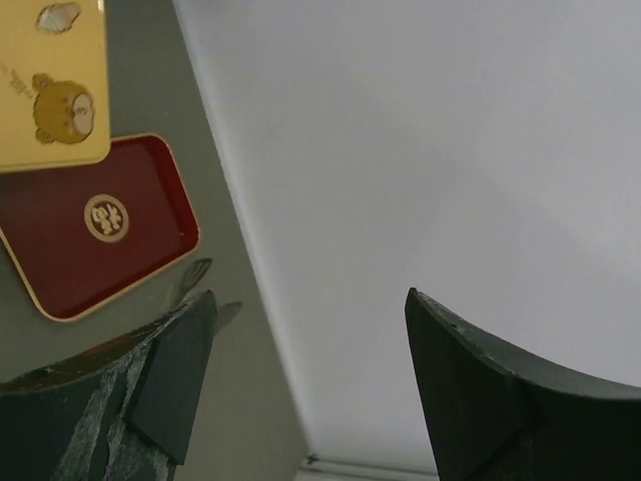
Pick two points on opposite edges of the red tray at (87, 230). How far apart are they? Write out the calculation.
Actual size ≈ 22.9 cm
Opposite edges: (12, 257), (185, 193)
Size in the image = sqrt((185 - 12)^2 + (257 - 193)^2) = 184 px
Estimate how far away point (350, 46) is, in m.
0.562
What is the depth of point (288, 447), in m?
0.741
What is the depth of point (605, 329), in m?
0.552
